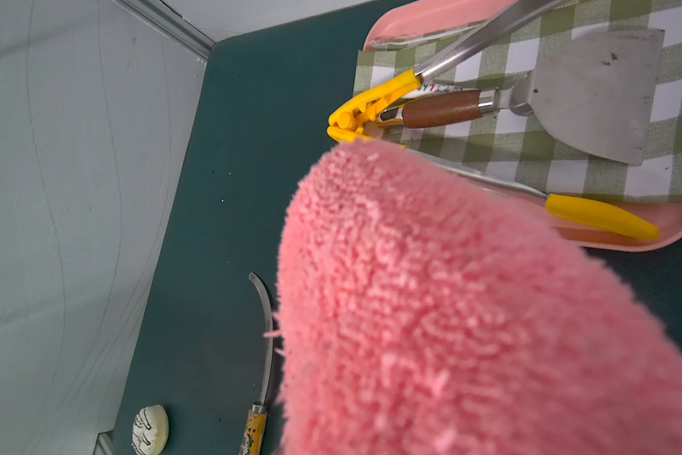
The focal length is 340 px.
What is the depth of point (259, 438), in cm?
40.0
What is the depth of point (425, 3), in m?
0.351
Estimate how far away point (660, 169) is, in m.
0.222
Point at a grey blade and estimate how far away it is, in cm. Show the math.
Location: (590, 86)
Edges: (573, 147), (592, 34)
Apparent span = sqrt((592 - 573)**2 + (147 - 34)**2) = 115 px
Actual span ~ 8.1 cm
Depth = focal length * actual span / apparent span = 340 * 8.1 / 115 = 23.9 cm
